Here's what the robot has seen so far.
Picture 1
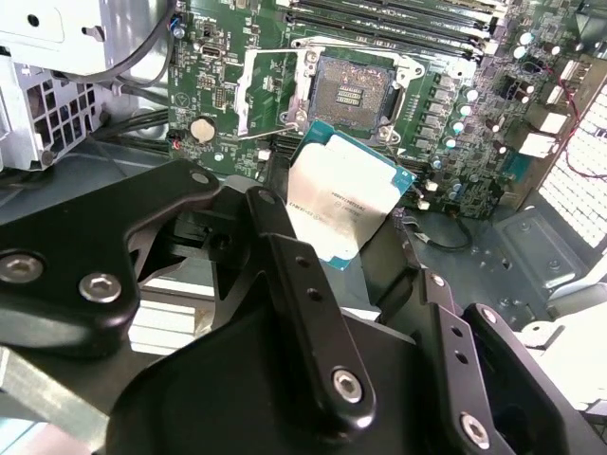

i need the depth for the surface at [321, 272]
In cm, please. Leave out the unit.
8.6
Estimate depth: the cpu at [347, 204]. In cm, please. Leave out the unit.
14.6
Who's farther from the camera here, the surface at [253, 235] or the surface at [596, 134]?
surface at [596, 134]
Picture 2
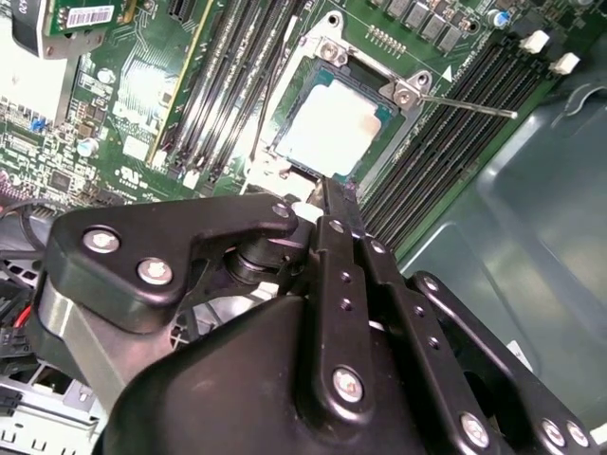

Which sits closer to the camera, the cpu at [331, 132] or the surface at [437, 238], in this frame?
cpu at [331, 132]
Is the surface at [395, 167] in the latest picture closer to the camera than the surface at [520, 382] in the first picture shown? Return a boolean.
False
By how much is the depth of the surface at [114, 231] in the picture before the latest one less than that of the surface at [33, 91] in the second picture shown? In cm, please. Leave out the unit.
12.3
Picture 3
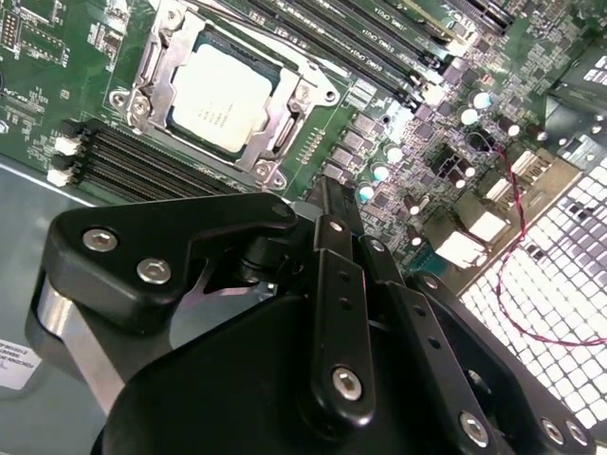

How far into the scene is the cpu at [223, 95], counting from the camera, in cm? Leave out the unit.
18.5
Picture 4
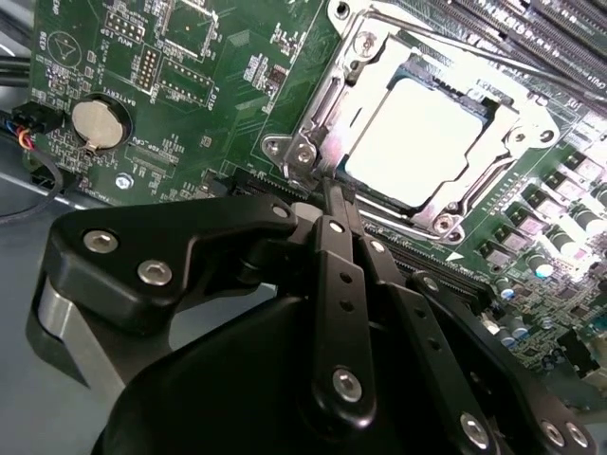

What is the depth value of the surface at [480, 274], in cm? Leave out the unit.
18.9
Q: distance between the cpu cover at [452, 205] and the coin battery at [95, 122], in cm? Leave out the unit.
15.2
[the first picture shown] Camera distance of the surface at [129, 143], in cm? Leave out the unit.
34.3
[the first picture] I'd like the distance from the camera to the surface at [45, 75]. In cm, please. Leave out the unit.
24.2
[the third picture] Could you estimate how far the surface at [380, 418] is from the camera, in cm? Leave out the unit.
6.8
